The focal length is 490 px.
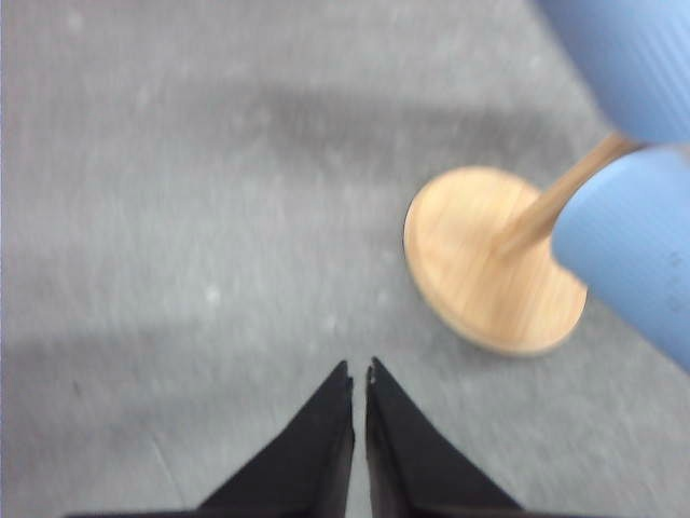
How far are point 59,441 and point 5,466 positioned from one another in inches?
0.98

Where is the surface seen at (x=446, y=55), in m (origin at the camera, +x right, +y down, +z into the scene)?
(0.088, -0.204, 0.495)

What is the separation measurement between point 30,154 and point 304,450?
1.062 feet

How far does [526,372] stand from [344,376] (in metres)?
0.27

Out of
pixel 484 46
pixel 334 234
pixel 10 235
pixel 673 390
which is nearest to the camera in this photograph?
pixel 10 235

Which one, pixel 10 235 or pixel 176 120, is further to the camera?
pixel 176 120

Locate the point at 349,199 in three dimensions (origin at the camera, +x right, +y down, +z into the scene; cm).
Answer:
(-0.7, -4.6, 37.6)

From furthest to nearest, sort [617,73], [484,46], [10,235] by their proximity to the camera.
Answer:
1. [484,46]
2. [10,235]
3. [617,73]

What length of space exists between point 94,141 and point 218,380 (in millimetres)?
186

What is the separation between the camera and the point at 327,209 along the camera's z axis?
365mm

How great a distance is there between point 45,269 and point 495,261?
29.8 cm

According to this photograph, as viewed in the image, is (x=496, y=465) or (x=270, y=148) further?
(x=270, y=148)

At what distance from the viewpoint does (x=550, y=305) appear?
36.8 centimetres

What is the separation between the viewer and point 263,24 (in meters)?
0.44

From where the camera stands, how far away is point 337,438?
88 mm

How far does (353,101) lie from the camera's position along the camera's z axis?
42.6cm

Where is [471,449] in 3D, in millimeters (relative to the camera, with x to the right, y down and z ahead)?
(71, 121, 310)

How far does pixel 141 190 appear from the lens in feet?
1.08

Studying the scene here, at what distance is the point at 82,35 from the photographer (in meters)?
0.37

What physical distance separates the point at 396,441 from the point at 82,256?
273 mm

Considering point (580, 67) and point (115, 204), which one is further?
point (115, 204)

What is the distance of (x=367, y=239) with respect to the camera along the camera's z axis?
1.193ft

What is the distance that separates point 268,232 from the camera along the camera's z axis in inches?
13.46
